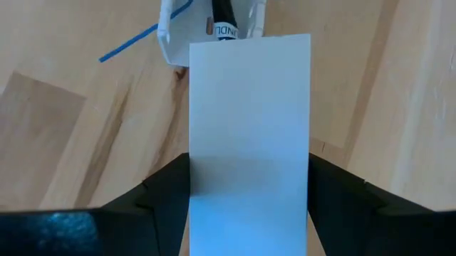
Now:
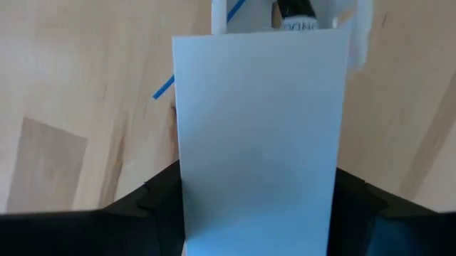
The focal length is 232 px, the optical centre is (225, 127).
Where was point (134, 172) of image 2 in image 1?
[134, 130]
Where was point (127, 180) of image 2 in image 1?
[125, 138]
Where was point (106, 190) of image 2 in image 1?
[100, 149]
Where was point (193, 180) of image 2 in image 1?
moved
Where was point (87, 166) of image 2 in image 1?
[82, 124]
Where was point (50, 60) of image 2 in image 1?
[55, 24]
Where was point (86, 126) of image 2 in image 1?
[87, 85]
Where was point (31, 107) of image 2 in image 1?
[25, 63]
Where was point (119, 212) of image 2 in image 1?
on the gripper
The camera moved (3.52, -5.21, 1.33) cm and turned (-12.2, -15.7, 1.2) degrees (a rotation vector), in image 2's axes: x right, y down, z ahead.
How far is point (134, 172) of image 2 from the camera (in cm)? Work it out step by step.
Same point in image 1: (134, 130)
Lens distortion: small
Corrected for the turn = (134, 130) rotated by (12.2, 15.7, -1.2) degrees = (201, 82)
Parallax in y = 82 − 172 = -90 px
Pixels from centre = 82 − 127 = -45 px
Depth = (focal length × move down − pixels from centre × move ahead) ÷ parallax = (232 × (-5.21) − (-45) × 1.33) ÷ (-90) = (-1208.72 − (-59.85)) ÷ (-90) = -1148.87 ÷ (-90) = 12.8 cm
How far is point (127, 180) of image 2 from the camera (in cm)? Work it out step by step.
Same point in image 1: (125, 138)
Lens distortion: small
Corrected for the turn = (125, 138) rotated by (12.2, 15.7, -1.2) degrees = (193, 90)
Parallax in y = 90 − 180 = -90 px
Pixels from centre = 90 − 127 = -37 px
Depth = (focal length × move down − pixels from centre × move ahead) ÷ parallax = (232 × (-5.21) − (-37) × 1.33) ÷ (-90) = (-1208.72 − (-49.21)) ÷ (-90) = -1159.51 ÷ (-90) = 12.9 cm
